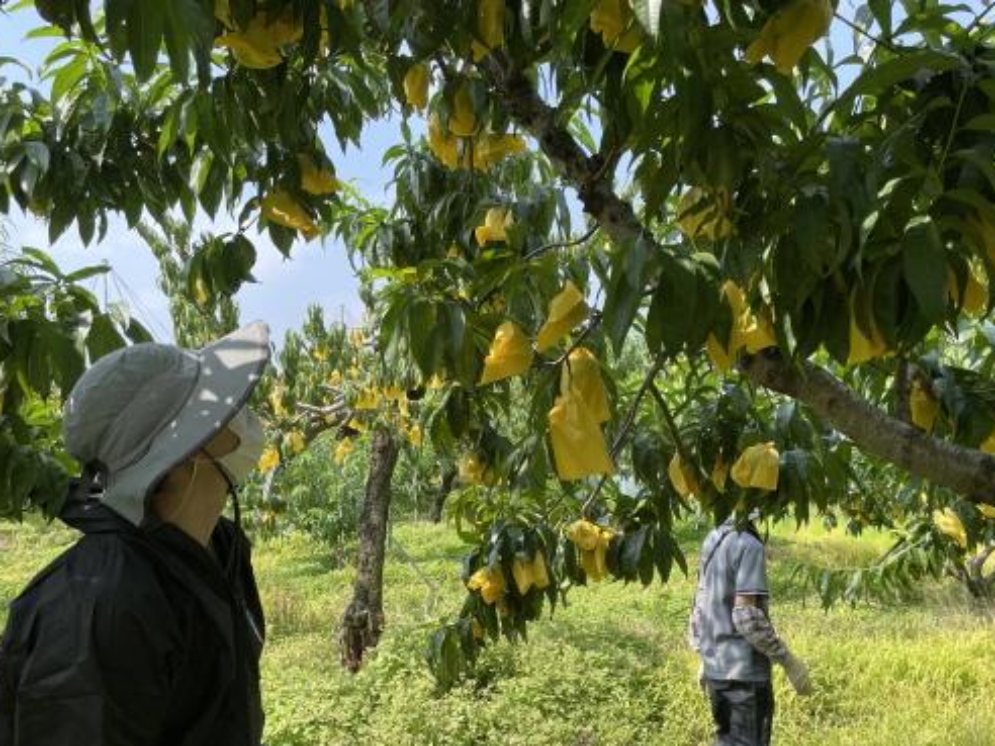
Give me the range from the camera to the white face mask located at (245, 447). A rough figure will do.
Approximately 2.4 m
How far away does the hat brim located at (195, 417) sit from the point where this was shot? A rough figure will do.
Approximately 2.3 m
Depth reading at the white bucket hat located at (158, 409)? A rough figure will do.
Approximately 2.3 m
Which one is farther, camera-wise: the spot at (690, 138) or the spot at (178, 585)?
The spot at (178, 585)
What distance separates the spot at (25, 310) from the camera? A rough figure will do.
Approximately 2.6 m
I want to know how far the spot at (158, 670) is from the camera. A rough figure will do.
Approximately 2.1 m
